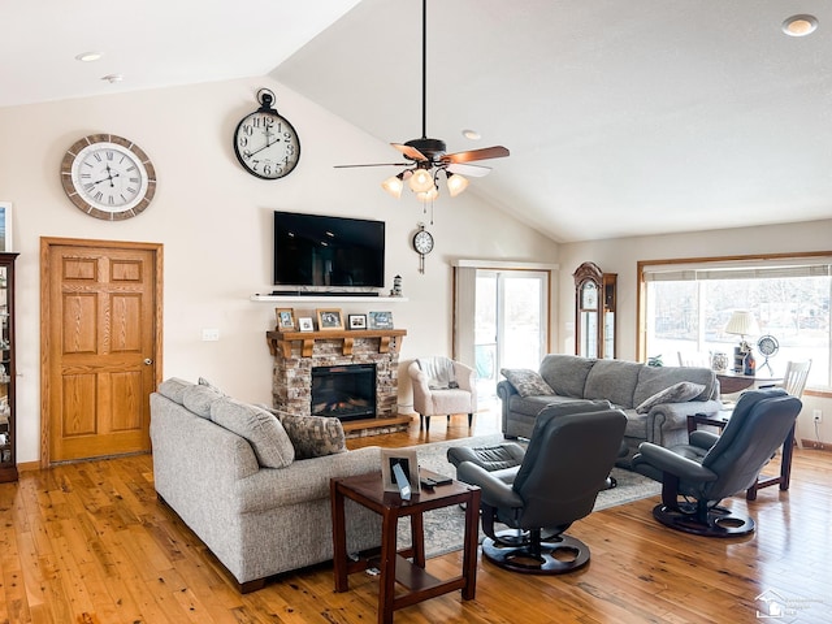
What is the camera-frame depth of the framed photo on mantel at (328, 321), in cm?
701.6
